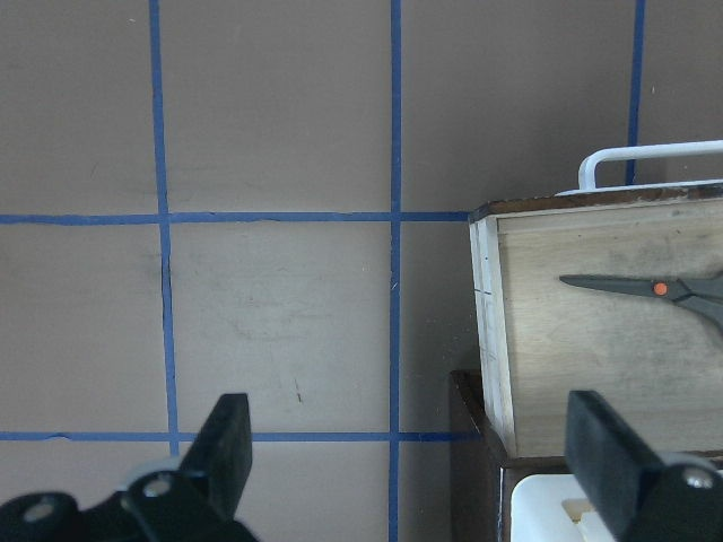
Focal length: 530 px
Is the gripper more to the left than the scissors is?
Yes.
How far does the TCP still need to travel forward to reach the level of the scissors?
~0.271 m.
